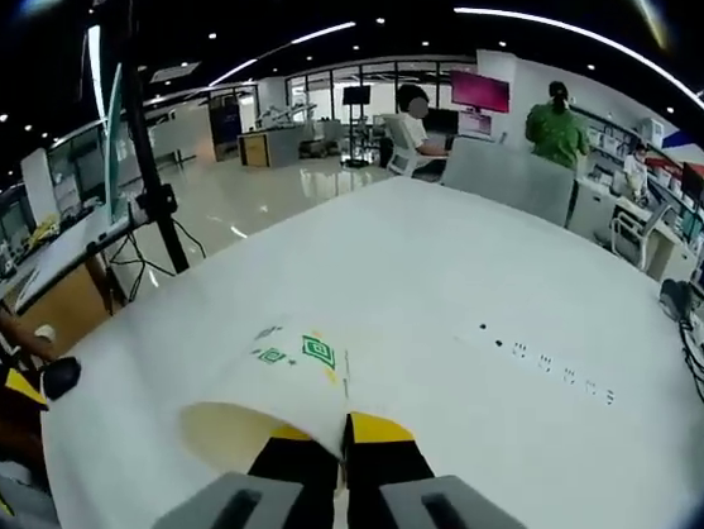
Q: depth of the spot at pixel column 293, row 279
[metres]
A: 0.42 metres.
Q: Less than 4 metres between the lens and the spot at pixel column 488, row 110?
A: Yes.
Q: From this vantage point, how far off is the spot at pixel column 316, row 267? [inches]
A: 18 inches.
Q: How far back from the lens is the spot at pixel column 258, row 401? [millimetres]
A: 69 millimetres.
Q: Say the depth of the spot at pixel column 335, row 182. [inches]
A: 130 inches.
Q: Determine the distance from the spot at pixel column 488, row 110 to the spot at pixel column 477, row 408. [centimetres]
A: 275 centimetres.
